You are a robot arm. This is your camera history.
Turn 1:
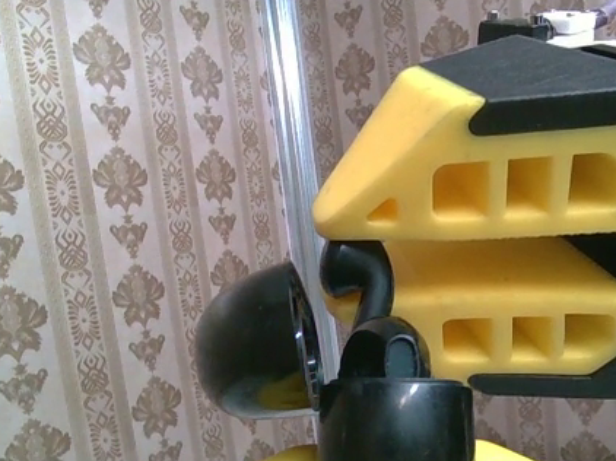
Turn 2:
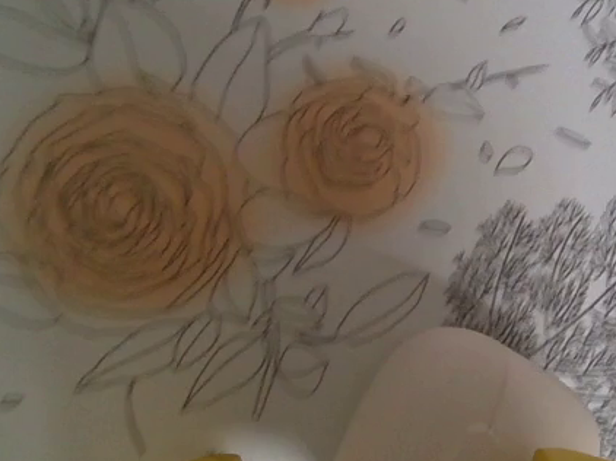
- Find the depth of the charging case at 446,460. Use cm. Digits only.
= 9
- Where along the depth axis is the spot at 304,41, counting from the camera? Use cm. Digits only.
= 11
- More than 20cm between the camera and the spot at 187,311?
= no
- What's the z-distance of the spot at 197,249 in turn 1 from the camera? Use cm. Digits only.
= 76
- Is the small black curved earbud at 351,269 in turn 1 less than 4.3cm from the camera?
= no
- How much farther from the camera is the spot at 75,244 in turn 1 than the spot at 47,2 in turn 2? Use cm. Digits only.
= 53
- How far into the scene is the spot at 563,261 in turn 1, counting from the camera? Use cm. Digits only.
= 11
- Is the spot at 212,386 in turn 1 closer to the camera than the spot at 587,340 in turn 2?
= yes
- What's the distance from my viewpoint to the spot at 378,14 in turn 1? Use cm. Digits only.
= 79
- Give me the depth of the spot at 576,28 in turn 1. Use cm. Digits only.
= 19
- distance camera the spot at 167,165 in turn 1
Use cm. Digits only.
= 73
